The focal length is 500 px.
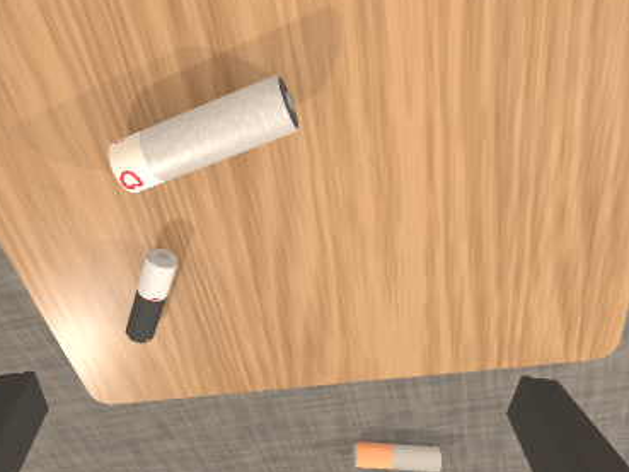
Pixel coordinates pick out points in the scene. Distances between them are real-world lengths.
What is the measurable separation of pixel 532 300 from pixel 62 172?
22.2 cm

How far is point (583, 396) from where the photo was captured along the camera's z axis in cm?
28.3

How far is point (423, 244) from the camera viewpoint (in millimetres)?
229

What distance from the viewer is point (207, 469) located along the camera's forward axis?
0.321 metres

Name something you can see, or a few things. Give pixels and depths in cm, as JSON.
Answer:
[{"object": "battery", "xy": [205, 135], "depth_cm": 17.8}]

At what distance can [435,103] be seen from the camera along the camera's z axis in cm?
19.5

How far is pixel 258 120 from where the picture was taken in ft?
0.574

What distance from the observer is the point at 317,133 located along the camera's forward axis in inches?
7.88

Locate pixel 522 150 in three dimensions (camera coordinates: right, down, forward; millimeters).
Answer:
(81, -33, 206)

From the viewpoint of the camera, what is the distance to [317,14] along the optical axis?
0.177 m

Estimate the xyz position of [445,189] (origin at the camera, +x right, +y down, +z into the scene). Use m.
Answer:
(0.054, -0.019, 0.214)

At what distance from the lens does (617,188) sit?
0.706 ft
